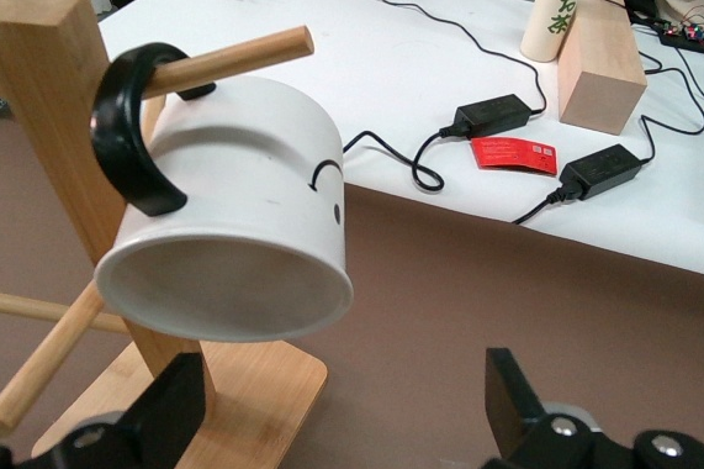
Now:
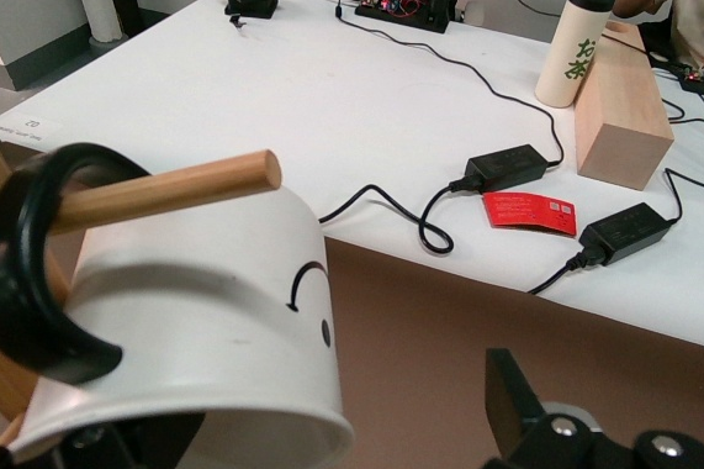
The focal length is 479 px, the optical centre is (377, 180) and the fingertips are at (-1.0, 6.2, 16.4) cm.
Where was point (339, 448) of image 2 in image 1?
[343, 299]
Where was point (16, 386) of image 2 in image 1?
[105, 230]
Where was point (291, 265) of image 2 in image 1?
[313, 151]
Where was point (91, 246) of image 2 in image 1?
[166, 117]
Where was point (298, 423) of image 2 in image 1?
[314, 270]
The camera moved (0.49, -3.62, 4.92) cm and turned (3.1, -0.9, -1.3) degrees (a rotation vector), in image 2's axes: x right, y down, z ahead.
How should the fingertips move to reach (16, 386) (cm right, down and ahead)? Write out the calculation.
Match in image 1: (105, 230)
Lens distortion: small
With the camera's turn undone = (105, 230) rotated by (-3.1, 0.9, 1.3) degrees = (112, 250)
Shift in y = 250 - 386 = -136 px
Pixels from centre = 250 - 180 = 70 px
Depth = (focal length × move down - pixels from centre × move ahead) / shift = (479 × (-3.62) - 70 × 4.92) / (-136) = (-1733.98 - 344.4) / (-136) = -2078.38 / (-136) = 15.3 cm
Right of the camera ≈ -11.7 cm
Down from the camera ≈ 6.6 cm
Offset = (right, down, depth) - fingertips = (-11.7, 6.6, 15.3) - (-1.0, 6.2, 16.4) = (-10.7, 0.4, -1.1) cm
Between the fingers? no
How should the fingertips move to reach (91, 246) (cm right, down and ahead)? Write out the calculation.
Match in image 1: (166, 117)
Lens distortion: small
With the camera's turn undone = (166, 117) rotated by (-3.1, 0.9, 1.3) degrees = (177, 139)
Shift in y = 139 - 246 = -107 px
Pixels from centre = 139 - 180 = -41 px
Depth = (focal length × move down - pixels from centre × move ahead) / shift = (479 × (-3.62) - (-41) × 4.92) / (-107) = (-1733.98 - (-201.72)) / (-107) = -1532.26 / (-107) = 14.3 cm
Right of the camera = (x - centre x) × depth / focal length = (91 - 377) × 14.3 / 479 = -8.5 cm
Down from the camera = (y - centre y) × depth / focal length = (246 - 180) × 14.3 / 479 = 2.0 cm
Offset = (right, down, depth) - fingertips = (-8.5, 2.0, 14.3) - (-1.0, 6.2, 16.4) = (-7.5, -4.2, -2.1) cm
Between the fingers? no
